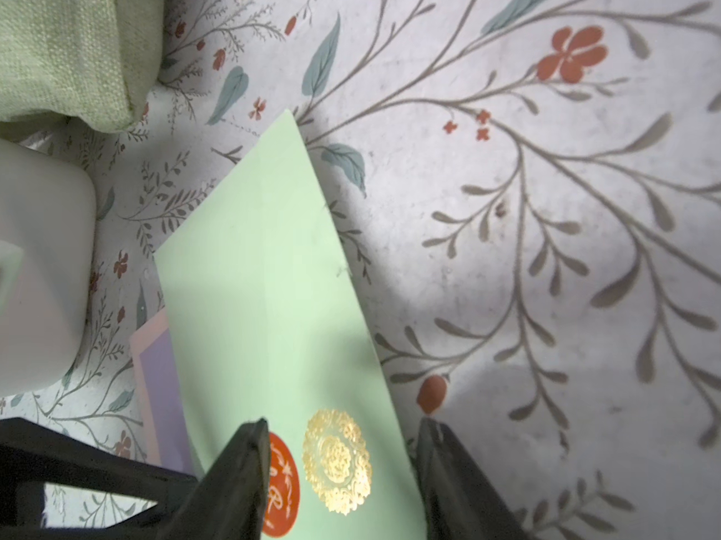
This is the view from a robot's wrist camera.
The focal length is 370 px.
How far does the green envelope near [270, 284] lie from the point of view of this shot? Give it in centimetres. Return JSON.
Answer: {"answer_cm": 13.9}
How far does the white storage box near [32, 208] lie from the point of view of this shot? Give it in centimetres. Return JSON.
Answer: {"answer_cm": 22.2}
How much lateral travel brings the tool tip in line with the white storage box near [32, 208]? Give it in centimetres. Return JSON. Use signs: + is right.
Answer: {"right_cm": -18.6}
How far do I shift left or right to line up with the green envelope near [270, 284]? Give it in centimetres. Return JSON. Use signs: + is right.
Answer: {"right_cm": -2.8}
